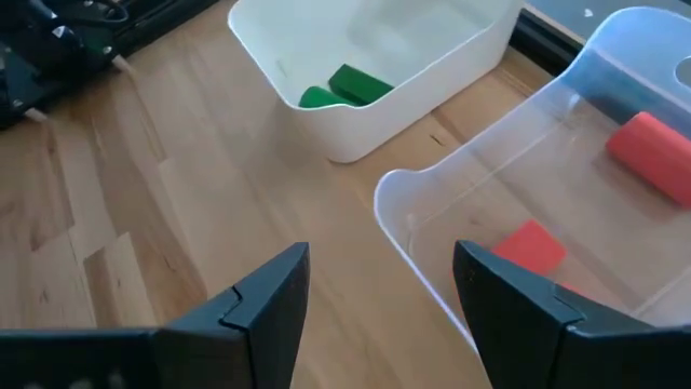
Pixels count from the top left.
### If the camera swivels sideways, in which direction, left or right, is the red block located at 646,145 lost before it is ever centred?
left

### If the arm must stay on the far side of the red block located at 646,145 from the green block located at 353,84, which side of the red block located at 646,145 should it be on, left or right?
right

